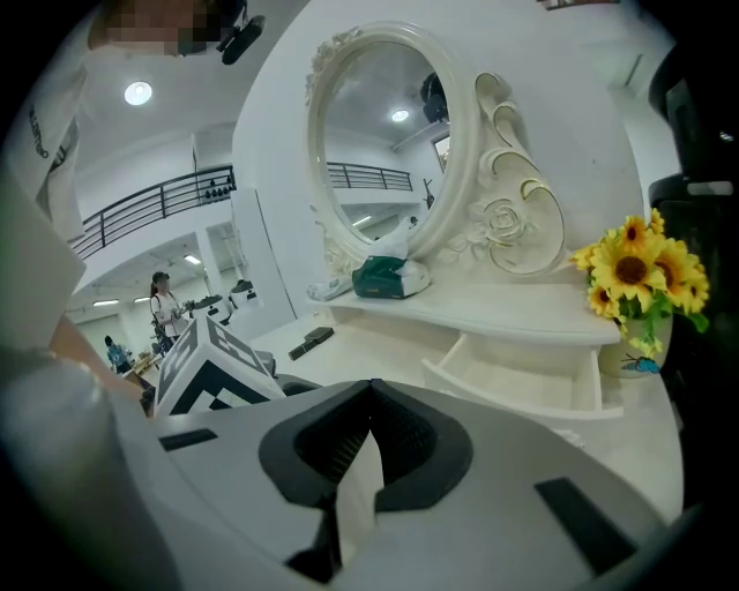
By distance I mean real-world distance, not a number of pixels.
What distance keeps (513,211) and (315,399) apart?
0.973 feet

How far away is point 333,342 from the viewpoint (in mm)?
435

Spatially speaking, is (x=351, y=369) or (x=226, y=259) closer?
(x=351, y=369)

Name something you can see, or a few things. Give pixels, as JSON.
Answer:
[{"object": "sunflowers", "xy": [636, 271]}, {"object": "small drawer", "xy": [525, 388]}]

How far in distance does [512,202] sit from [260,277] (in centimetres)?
181.8

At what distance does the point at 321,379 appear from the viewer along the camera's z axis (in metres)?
0.305

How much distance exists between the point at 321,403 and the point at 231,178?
15.159 ft

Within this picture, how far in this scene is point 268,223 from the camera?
4.508 ft

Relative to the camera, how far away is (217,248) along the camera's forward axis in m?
2.821

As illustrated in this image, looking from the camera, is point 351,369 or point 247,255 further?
point 247,255

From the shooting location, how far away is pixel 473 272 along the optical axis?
0.906 feet

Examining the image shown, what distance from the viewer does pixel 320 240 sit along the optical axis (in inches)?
24.74

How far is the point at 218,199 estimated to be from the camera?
102.96 inches

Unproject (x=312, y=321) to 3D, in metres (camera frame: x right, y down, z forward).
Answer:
(-0.214, 0.096, 0.624)

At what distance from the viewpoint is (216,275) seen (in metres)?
2.573

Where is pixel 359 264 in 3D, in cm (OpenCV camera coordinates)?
(-3.0, -8.9, 50.1)

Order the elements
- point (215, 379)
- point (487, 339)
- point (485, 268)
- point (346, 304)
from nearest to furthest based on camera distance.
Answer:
point (215, 379) < point (487, 339) < point (485, 268) < point (346, 304)

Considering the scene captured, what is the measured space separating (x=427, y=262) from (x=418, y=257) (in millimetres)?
21
